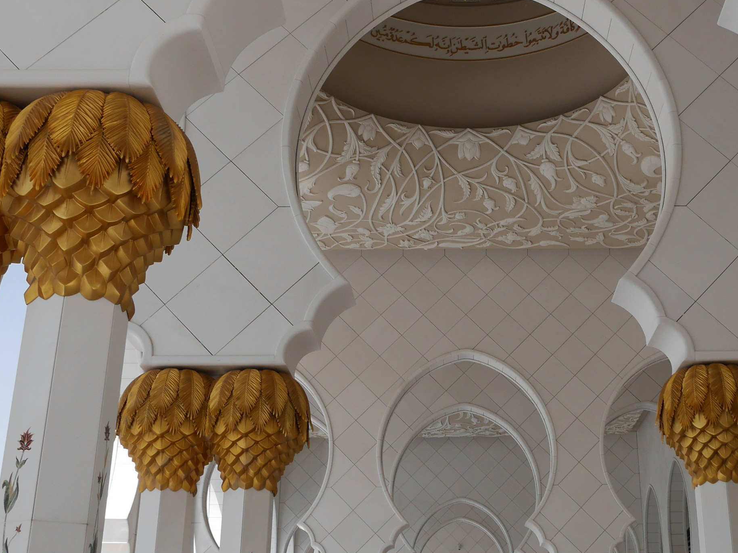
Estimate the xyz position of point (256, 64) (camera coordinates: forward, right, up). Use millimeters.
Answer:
(5412, -582, 1113)

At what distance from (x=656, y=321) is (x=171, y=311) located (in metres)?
2.39

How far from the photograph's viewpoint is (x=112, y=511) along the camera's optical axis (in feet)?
39.2

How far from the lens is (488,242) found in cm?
1022

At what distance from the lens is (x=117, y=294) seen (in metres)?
2.92

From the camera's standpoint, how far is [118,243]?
9.52 feet

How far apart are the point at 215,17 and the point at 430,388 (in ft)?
28.0

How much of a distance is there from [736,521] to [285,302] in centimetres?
246

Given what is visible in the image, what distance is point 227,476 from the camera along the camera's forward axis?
5360mm

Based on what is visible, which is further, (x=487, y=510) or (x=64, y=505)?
(x=487, y=510)

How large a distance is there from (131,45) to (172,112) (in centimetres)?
28

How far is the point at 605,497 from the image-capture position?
906 cm

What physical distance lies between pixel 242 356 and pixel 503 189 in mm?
4989

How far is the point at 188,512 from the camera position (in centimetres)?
510

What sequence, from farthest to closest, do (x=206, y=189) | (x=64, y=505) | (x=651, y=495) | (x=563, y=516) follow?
1. (x=651, y=495)
2. (x=563, y=516)
3. (x=206, y=189)
4. (x=64, y=505)

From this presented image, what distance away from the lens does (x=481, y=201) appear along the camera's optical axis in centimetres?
975

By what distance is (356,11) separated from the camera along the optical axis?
5505 millimetres

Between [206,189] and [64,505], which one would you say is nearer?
[64,505]

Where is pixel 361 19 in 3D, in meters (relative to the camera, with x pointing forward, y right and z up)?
(5.58, -0.04, 1.41)

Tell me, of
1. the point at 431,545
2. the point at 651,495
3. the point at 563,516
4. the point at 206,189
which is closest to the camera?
the point at 206,189

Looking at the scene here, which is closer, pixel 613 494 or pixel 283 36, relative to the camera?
pixel 283 36

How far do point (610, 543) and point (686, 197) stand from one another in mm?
4769

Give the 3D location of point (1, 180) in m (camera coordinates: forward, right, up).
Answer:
(2.86, -0.96, 0.26)
